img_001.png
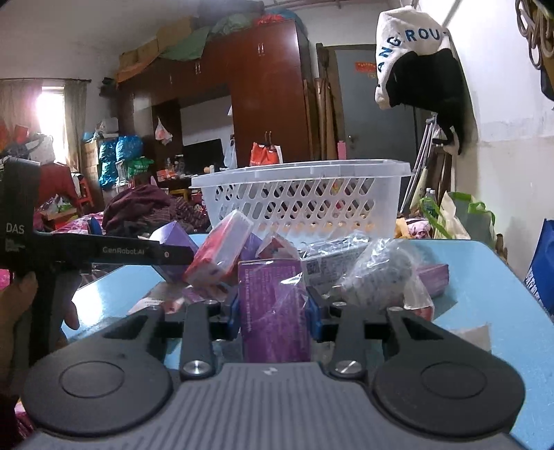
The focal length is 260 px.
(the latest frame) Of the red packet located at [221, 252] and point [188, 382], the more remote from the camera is the red packet located at [221, 252].
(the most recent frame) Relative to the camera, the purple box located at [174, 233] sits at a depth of 0.25 m.
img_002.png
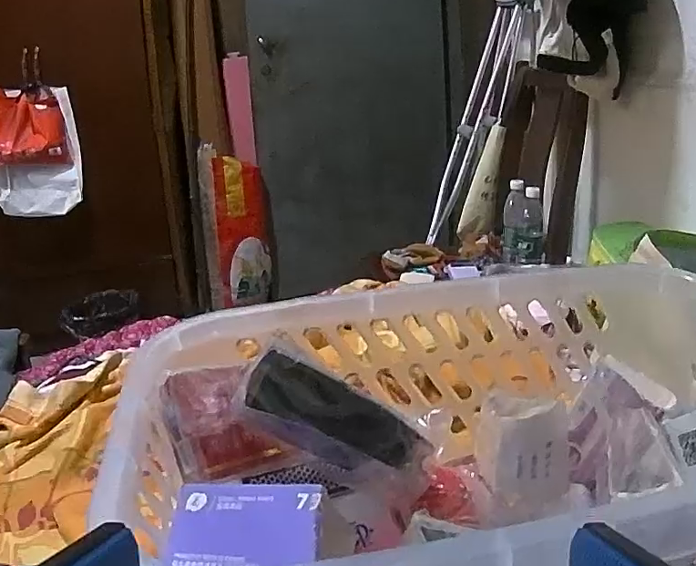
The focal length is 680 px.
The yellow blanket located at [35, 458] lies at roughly 0.91 m from the camera.
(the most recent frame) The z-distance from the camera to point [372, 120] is 2.53 m.
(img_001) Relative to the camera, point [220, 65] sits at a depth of 2.31 m.
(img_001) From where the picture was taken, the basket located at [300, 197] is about 0.29 m away.
